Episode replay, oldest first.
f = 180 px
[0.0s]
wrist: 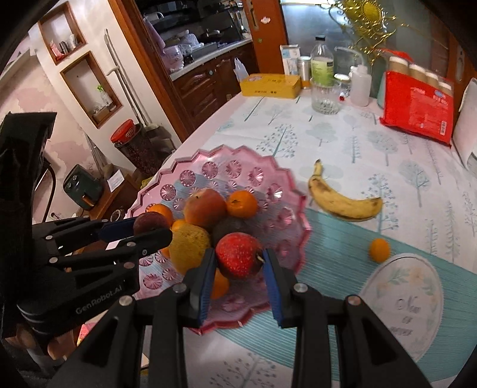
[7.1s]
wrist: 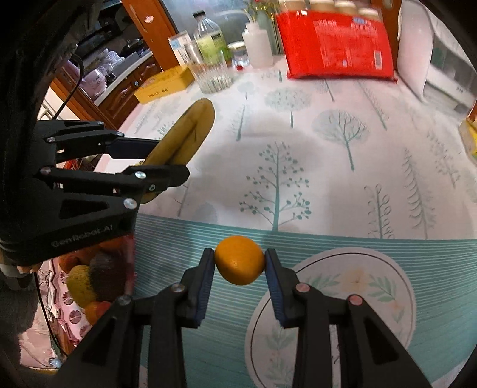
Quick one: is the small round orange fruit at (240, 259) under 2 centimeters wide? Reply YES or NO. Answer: NO
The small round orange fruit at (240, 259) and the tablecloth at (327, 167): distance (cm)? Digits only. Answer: 17.5
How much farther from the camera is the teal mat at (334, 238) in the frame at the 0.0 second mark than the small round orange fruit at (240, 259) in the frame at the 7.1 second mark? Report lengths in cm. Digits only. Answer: 13.5
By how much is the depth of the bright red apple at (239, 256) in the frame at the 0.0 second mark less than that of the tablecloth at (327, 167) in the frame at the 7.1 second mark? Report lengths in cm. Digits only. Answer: 10.2
